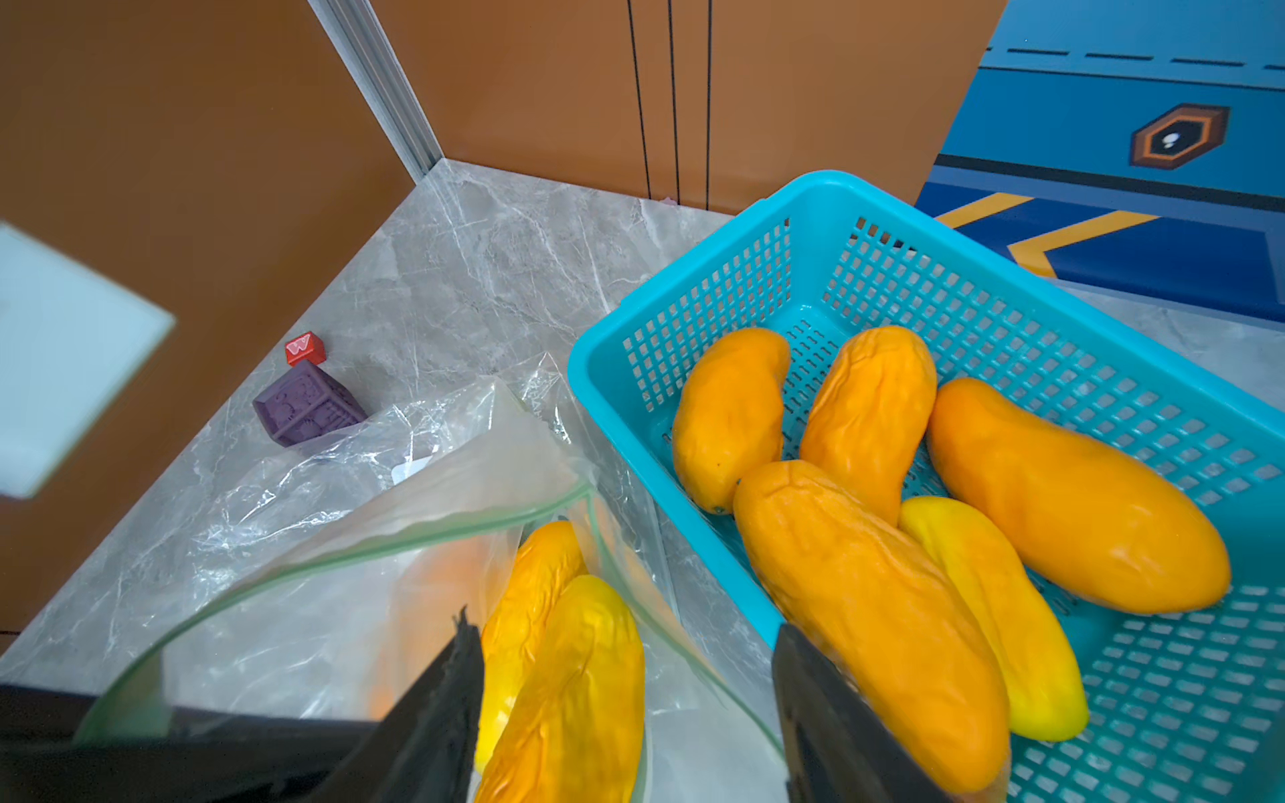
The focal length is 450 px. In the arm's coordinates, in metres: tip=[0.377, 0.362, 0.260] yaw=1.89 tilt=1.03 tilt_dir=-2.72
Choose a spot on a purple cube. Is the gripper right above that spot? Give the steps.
Purple cube: at (306, 415)
Going straight down, the gripper lands at: (687, 679)
Error right in the picture ~ -0.307 m
Error up in the picture ~ 0.174 m
Picture right, in the arm's axes = (cos(yaw), sin(yaw)) = (cos(1.89), sin(1.89)) = (-0.314, 0.949)
Picture up, in the arm's axes = (-sin(yaw), cos(yaw)) = (-0.949, -0.314)
Move = error right * picture right + error up * picture up = -0.307 * (-0.314, 0.949) + 0.174 * (-0.949, -0.314) = (-0.069, -0.346) m
Target = tip + move = (0.377, 0.362) + (-0.069, -0.346) = (0.308, 0.016) m
Distance to move = sqrt((-0.069)**2 + (-0.346)**2) = 0.353 m
Lined up (within 0.02 m)? 0.353 >= 0.02, so no
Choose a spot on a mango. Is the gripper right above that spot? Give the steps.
Mango: at (570, 702)
Going straight down, the gripper lands at: (687, 679)
Error right in the picture ~ -0.037 m
Error up in the picture ~ -0.011 m
Picture right, in the arm's axes = (cos(yaw), sin(yaw)) = (cos(1.89), sin(1.89)) = (-0.314, 0.949)
Picture up, in the arm's axes = (-sin(yaw), cos(yaw)) = (-0.949, -0.314)
Move = error right * picture right + error up * picture up = -0.037 * (-0.314, 0.949) + (-0.011) * (-0.949, -0.314) = (0.022, -0.032) m
Target = tip + move = (0.377, 0.362) + (0.022, -0.032) = (0.399, 0.330) m
Distance to move = sqrt(0.022**2 + (-0.032)**2) = 0.039 m
Lined up (within 0.02 m)? 0.039 >= 0.02, so no
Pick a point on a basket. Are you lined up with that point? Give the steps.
Basket: at (687, 277)
Going straight down, the gripper lands at: (687, 679)
Error right in the picture ~ 0.017 m
Error up in the picture ~ 0.225 m
Picture right, in the arm's axes = (cos(yaw), sin(yaw)) = (cos(1.89), sin(1.89)) = (-0.314, 0.949)
Picture up, in the arm's axes = (-sin(yaw), cos(yaw)) = (-0.949, -0.314)
Move = error right * picture right + error up * picture up = 0.017 * (-0.314, 0.949) + 0.225 * (-0.949, -0.314) = (-0.219, -0.055) m
Target = tip + move = (0.377, 0.362) + (-0.219, -0.055) = (0.158, 0.307) m
Distance to move = sqrt((-0.219)**2 + (-0.055)**2) = 0.226 m
Lined up (within 0.02 m)? 0.226 >= 0.02, so no
